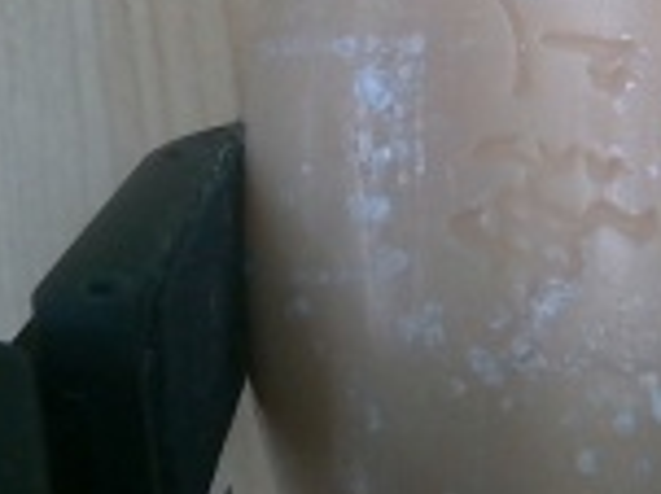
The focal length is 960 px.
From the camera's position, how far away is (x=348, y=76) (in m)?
0.077

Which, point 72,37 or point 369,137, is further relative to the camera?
point 72,37

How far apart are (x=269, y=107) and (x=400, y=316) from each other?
0.022 meters

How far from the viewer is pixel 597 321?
72 mm

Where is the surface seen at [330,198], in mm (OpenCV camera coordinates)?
(0, -4, 78)

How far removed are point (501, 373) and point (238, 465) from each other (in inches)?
2.85

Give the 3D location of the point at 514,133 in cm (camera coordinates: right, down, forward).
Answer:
(1.4, -0.9, 7.2)

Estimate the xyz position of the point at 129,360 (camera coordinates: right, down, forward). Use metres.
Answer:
(-0.013, 0.008, 0.069)

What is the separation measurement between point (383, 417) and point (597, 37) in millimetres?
35

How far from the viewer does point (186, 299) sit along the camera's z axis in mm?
76

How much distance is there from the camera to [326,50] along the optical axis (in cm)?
7.8

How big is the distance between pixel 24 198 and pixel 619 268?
0.332 ft

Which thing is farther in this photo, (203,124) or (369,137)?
(203,124)

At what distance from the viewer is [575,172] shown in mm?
71

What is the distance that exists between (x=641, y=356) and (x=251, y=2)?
9.4 cm

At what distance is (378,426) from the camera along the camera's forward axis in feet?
0.257

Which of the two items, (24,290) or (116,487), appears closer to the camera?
(116,487)

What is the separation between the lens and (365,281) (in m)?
0.077

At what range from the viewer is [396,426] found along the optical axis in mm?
78

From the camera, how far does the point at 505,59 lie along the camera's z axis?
7.2 cm

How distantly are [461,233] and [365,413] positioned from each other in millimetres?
17
